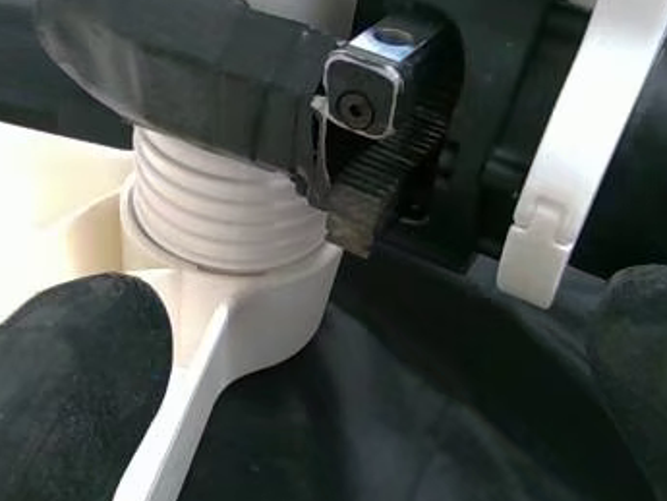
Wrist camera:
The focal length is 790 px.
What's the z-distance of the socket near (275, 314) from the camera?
I'd say 167 millimetres.
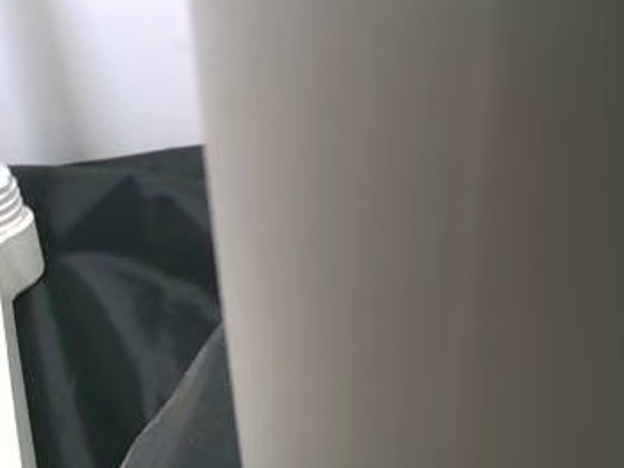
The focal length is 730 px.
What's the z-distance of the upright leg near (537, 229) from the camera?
I'd say 45 millimetres.
